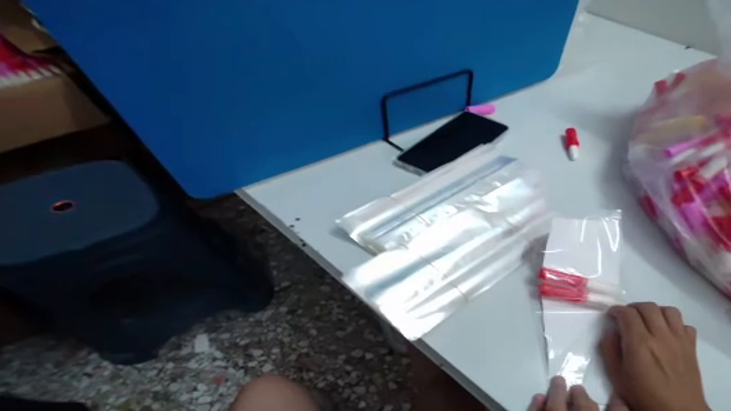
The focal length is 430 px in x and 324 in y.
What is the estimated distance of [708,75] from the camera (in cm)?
48.1

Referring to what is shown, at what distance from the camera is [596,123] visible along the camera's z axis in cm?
60.0

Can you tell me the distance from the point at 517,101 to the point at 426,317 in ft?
1.560

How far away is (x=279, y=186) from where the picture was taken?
0.545 m

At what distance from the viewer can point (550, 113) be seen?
62.1cm

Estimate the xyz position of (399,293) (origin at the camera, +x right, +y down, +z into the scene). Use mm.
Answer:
(30, 105, 385)

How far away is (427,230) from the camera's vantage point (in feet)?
1.448

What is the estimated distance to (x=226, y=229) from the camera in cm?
130.8

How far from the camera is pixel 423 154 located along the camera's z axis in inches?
22.16

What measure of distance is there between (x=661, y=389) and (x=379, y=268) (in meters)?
0.266

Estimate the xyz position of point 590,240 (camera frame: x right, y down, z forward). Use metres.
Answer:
(0.223, 0.045, 0.395)

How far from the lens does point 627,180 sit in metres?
0.490

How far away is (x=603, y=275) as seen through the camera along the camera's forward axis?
377 millimetres

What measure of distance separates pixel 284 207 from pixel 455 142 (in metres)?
0.240

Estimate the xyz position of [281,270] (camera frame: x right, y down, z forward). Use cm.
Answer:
(-21.1, 23.0, 120.3)
